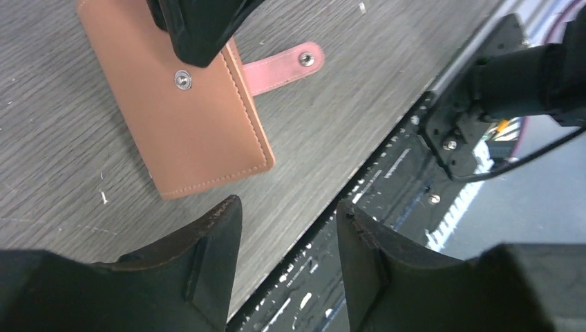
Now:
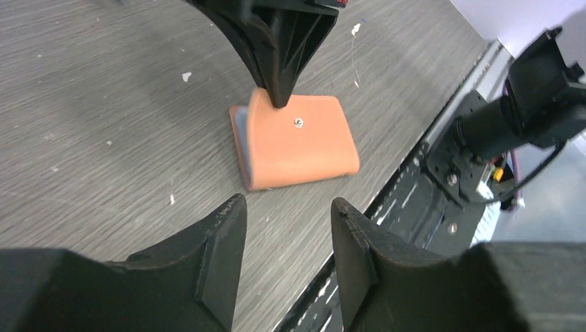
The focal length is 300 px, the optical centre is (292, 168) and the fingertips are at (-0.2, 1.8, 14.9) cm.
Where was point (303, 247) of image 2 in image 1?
[266, 235]
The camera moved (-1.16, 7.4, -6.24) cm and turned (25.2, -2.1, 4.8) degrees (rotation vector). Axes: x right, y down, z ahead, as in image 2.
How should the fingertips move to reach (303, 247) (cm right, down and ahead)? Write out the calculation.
Same point in image 1: (266, 235)
Lens distortion: small
Without the rotation = (266, 235) rotated by (-25.2, 2.1, -4.8) degrees = (286, 402)
Parallax in y = 402 - 247 = 155 px
Pixels from centre = 402 - 168 = 234 px
Depth = (focal length * move down - pixels from centre * move ahead) / parallax = (300 * 7.4 - 234 * (-6.24)) / 155 = (2220 - (-1460.16)) / 155 = 3680.16 / 155 = 23.7 cm
Right of the camera = (x - centre x) * depth / focal length = (303 - 292) * 23.7 / 300 = 0.9 cm
Down from the camera = (y - centre y) * depth / focal length = (247 - 168) * 23.7 / 300 = 6.2 cm
From the fingertips = (right, down, depth) - fingertips = (0.9, 6.2, 23.7) - (-0.2, 1.8, 14.9) = (1.1, 4.4, 8.8) cm
Between the fingers? no
